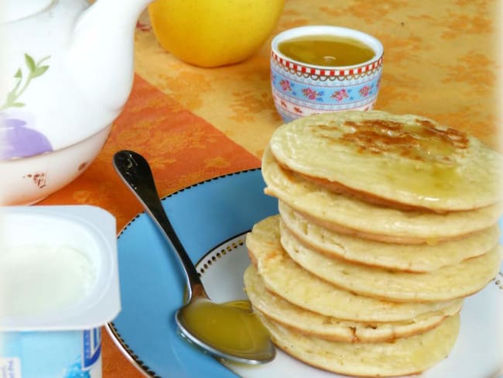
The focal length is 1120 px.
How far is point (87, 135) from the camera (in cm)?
51.2
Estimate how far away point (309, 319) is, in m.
0.45
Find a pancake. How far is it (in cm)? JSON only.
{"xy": [369, 214], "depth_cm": 42.9}
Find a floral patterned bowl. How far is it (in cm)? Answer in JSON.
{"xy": [323, 80], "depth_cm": 59.1}
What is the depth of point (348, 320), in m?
0.45
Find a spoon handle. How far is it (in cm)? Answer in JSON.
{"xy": [155, 210], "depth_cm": 51.5}
